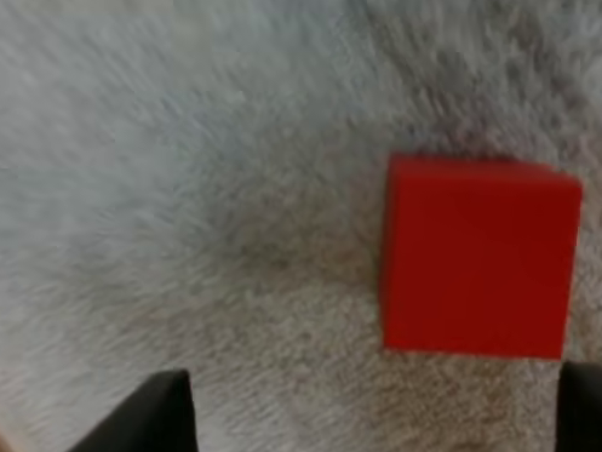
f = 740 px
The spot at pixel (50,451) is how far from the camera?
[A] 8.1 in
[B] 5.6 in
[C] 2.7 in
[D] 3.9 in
A
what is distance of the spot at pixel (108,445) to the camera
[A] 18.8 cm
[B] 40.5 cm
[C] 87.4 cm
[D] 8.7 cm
D
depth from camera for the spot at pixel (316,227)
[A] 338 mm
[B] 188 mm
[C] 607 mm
B
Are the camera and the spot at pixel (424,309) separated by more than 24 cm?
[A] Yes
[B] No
B
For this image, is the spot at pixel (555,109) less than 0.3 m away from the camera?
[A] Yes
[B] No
A
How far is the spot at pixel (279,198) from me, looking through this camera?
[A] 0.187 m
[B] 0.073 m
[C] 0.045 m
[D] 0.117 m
A
